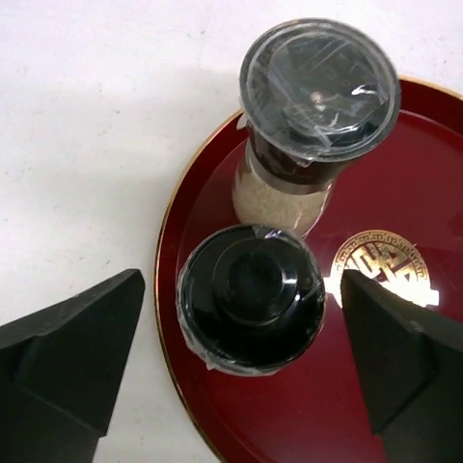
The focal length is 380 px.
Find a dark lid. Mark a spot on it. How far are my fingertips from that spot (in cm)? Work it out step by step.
Where the fingertips would meet: at (240, 278), depth ≈ 14.9 cm
Dark lid: at (252, 294), depth ≈ 10.8 cm
Forward = object depth - fingertip depth = 10.8 - 14.9 = -4.1 cm
Right of the fingertips ≈ 0.5 cm
Down from the fingertips ≈ 0.0 cm
Total distance = sqrt(forward^2 + right^2 + down^2) = sqrt((-4.1)^2 + 0.5^2 + 0.0^2) = 4.1 cm
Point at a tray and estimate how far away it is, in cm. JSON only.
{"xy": [450, 214], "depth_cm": 27.9}
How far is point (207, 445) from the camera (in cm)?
20.6
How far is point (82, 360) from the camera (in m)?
0.100
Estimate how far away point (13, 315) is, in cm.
23.7
